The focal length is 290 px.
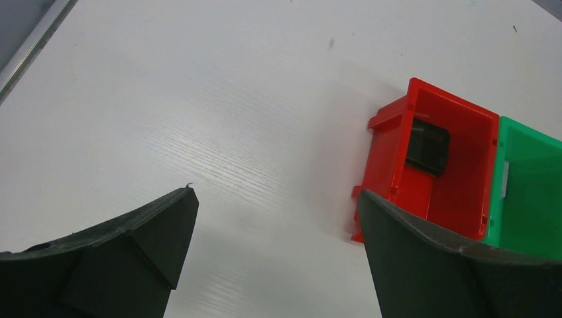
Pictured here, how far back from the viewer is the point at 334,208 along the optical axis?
339 mm

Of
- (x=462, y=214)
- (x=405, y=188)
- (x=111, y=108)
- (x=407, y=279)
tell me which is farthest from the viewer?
(x=405, y=188)

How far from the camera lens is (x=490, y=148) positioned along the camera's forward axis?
31.2 cm

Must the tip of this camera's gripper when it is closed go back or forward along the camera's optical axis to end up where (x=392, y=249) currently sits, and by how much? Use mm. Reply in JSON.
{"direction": "back", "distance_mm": 49}

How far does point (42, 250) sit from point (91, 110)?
0.876 feet

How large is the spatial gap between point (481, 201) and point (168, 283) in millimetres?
316

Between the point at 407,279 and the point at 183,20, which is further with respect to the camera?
the point at 183,20

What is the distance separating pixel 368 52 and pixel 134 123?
0.296m

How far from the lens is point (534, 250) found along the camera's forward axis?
34.9 cm

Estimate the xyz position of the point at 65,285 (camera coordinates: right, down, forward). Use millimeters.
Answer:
(-49, 27, 63)

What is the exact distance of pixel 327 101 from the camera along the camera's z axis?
1.159ft

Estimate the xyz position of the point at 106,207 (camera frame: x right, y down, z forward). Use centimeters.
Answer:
(-17.5, 4.4, 28.0)

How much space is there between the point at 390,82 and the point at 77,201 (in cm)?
38.4

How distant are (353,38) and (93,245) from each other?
379mm

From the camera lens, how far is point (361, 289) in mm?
335

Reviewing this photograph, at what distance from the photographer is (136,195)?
287 mm

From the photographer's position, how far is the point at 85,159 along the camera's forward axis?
28.0cm

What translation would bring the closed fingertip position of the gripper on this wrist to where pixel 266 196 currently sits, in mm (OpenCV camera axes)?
(-15, 21, 170)

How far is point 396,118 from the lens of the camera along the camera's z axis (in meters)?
0.305

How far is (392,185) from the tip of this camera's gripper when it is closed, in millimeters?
165

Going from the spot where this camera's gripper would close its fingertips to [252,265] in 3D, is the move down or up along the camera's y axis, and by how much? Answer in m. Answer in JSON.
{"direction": "down", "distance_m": 0.094}

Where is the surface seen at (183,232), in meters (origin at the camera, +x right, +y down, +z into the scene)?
(-0.047, 0.032, 0.131)

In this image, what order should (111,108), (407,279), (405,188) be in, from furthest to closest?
(405,188) > (111,108) > (407,279)

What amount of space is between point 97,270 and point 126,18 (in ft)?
1.046

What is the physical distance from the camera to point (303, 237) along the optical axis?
32.5 cm

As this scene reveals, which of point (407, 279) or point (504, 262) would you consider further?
point (407, 279)
